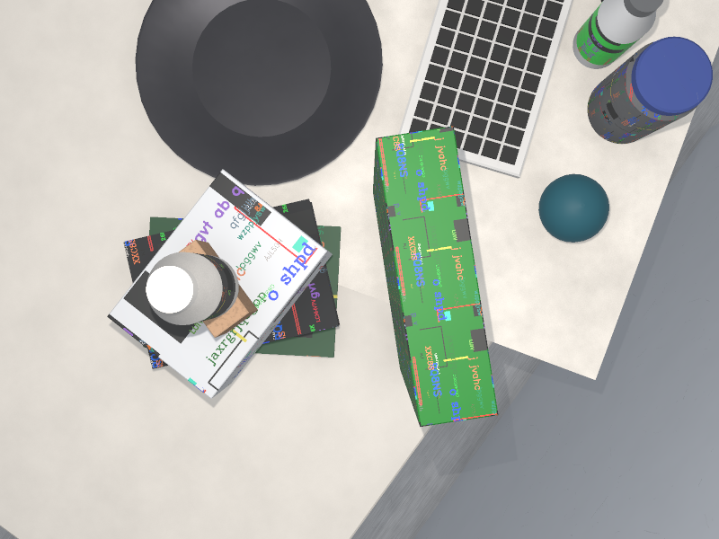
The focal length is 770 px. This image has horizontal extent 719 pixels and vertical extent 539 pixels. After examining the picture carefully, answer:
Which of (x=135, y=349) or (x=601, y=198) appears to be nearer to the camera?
(x=601, y=198)

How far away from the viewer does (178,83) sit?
2.555ft

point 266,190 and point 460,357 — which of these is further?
point 266,190

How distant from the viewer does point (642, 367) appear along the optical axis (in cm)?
111.3

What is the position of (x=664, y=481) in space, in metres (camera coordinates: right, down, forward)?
(0.340, 0.236, 0.852)

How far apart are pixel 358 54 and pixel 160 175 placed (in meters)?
0.237

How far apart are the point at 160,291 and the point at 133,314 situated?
6.96 inches

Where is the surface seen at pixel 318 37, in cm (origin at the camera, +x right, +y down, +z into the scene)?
(-4.2, -23.8, 78.2)

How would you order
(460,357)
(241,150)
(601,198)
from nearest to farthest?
(460,357)
(601,198)
(241,150)

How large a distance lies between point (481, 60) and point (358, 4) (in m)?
0.135

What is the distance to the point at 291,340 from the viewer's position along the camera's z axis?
30.43 inches

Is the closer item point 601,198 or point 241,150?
point 601,198

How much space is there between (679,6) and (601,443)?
58.7 centimetres

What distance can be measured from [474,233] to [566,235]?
0.095m

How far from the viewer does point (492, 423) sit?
161.4cm

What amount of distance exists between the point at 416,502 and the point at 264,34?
1.129 meters

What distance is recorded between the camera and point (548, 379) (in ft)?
4.875

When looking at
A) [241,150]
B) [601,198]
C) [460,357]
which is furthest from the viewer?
[241,150]

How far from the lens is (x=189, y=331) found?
0.645 metres

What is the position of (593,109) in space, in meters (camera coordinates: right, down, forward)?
(0.231, -0.158, 0.756)

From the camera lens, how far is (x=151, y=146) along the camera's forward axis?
2.586ft

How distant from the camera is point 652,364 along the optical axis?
108.7 centimetres

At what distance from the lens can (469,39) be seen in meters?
0.768
